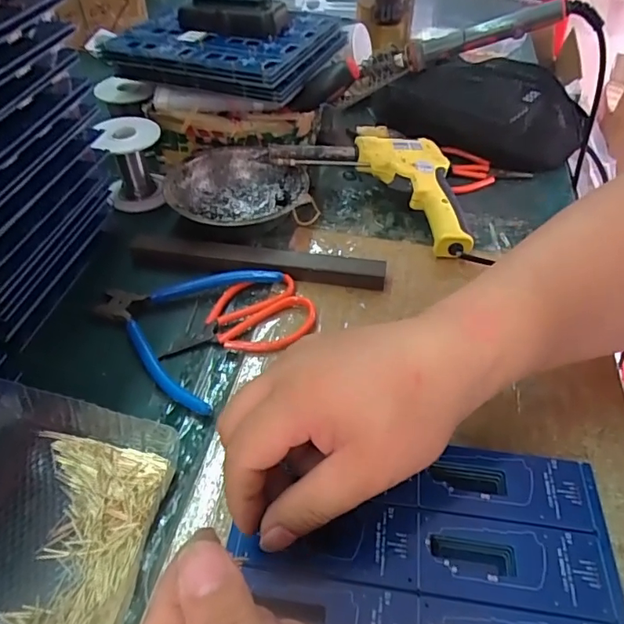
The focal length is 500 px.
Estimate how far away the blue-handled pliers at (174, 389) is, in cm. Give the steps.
Edges: (93, 310), (282, 274)
Actual span parallel to the image plane ~ 14.5 cm
Span in pixels = sqrt((282 - 93)**2 + (310 - 274)**2) = 192 px
Depth = focal length * actual span / span in pixels = 500 * 14.5 / 192 = 37.8 cm
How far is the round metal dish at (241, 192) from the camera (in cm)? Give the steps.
Edges: (163, 187), (309, 187)
Actual span parallel to the image plane ~ 13.7 cm
Span in pixels = 309 - 163 = 146 px
Depth = focal length * actual span / span in pixels = 500 * 13.7 / 146 = 46.9 cm
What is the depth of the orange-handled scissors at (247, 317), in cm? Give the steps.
Edges: (159, 356), (315, 327)
Actual span parallel to the image plane ~ 12.0 cm
Span in pixels = sqrt((315 - 159)**2 + (356 - 327)**2) = 159 px
Depth = focal length * actual span / span in pixels = 500 * 12.0 / 159 = 37.7 cm
